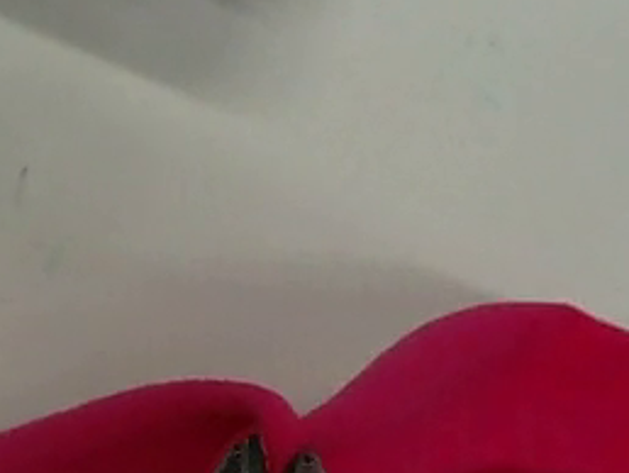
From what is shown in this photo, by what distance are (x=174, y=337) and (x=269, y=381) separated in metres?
0.046

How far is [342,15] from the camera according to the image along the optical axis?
465 mm

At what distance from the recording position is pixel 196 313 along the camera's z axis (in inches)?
15.34

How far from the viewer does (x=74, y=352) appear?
1.179ft

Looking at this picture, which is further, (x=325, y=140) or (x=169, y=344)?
(x=325, y=140)

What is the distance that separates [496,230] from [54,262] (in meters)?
0.227

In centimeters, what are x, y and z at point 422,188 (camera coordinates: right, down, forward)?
(5.2, -2.2, 46.8)

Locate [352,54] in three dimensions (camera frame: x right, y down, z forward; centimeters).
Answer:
(1.8, -8.4, 46.4)

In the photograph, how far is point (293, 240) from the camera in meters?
0.423

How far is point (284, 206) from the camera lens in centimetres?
42.4

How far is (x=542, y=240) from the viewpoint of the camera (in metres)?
0.504

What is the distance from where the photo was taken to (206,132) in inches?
16.23

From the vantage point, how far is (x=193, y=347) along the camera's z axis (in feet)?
1.266

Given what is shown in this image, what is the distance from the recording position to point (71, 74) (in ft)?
1.267

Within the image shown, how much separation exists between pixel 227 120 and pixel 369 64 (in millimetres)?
86

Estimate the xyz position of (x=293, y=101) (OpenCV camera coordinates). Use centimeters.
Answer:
(-0.9, -5.9, 44.0)

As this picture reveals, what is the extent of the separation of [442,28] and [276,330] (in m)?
0.189

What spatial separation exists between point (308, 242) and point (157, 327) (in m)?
0.083
